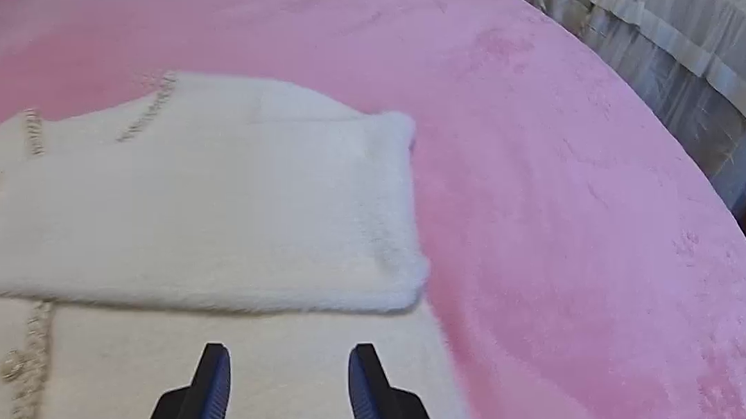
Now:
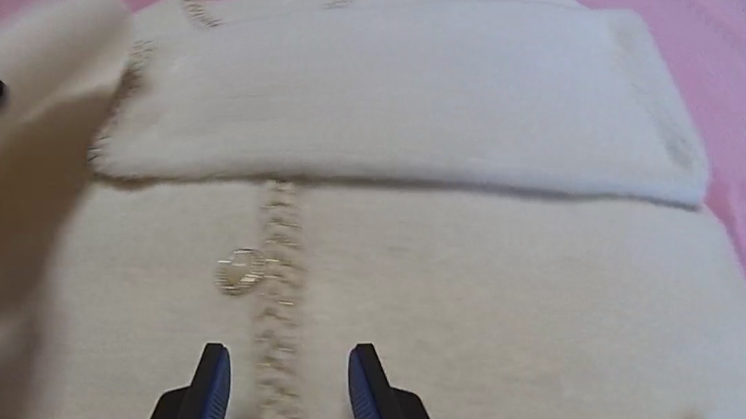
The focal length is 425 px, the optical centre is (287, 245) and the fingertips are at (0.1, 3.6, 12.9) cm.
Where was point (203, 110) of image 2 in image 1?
[9, 238]
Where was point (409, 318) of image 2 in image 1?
[104, 407]
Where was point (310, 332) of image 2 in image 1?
[43, 411]
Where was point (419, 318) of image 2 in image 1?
[111, 407]
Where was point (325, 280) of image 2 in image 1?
[58, 375]
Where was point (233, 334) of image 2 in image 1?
[2, 407]
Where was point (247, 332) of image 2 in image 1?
[8, 407]
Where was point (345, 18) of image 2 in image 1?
[128, 152]
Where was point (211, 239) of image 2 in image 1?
out of view
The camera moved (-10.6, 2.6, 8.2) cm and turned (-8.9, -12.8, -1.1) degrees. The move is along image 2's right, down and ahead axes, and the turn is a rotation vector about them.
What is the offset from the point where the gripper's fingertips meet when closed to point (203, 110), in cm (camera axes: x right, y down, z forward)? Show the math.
Same point in image 1: (9, 238)
Lens distortion: too large to triangulate
Estimated depth ≈ 25.8 cm
Right of the camera ≈ -5.4 cm
Down from the camera ≈ -8.6 cm
From the fingertips = (right, down, depth) - fingertips = (-5.4, -8.6, 25.8) - (0.1, 3.6, 12.9) = (-5.5, -12.2, 12.9) cm
If I closed now, would that point be between the fingertips? no
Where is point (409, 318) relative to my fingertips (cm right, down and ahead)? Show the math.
Same point in image 1: (104, 407)
Lens distortion: too large to triangulate
Estimated depth ≈ 16.6 cm
Right of the camera ≈ 4.9 cm
Down from the camera ≈ 3.0 cm
From the fingertips = (right, down, depth) - fingertips = (4.9, 3.0, 16.6) - (0.1, 3.6, 12.9) = (4.8, -0.6, 3.7) cm
If I closed now, would that point be between the fingertips? no
